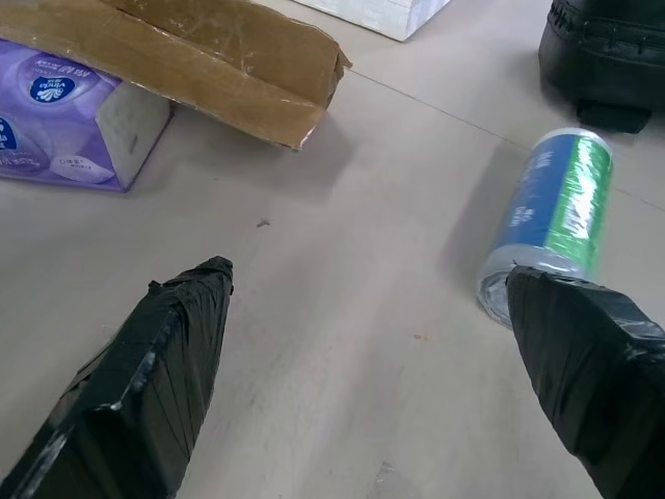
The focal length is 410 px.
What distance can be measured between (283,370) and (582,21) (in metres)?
0.32

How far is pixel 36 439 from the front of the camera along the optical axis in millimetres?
54

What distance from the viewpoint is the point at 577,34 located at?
297 millimetres

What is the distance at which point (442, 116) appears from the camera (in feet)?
0.97

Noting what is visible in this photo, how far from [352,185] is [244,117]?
71mm

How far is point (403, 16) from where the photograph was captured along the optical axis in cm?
35.0

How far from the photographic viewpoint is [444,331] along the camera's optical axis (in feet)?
0.60

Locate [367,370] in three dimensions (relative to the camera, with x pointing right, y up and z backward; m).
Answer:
(0.017, -0.050, -0.168)

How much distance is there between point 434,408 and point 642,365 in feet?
0.36

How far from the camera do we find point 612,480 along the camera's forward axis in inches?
2.59

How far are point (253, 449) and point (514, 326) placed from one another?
10.0 centimetres

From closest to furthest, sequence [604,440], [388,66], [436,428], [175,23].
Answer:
1. [604,440]
2. [436,428]
3. [175,23]
4. [388,66]

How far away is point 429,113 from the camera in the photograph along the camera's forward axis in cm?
29.6

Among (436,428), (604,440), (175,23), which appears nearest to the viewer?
(604,440)

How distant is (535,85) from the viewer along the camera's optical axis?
0.34 metres

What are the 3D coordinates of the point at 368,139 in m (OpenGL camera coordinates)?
(0.027, 0.071, -0.266)

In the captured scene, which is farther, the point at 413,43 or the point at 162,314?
the point at 413,43

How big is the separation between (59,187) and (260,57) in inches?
4.98

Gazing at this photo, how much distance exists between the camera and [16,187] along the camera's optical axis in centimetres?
20.0

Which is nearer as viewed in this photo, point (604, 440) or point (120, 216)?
point (604, 440)

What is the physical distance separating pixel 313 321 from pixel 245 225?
0.211 ft

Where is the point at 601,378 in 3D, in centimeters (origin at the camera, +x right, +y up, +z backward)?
(4.5, -2.1, -6.6)

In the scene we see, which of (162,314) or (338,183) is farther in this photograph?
(338,183)
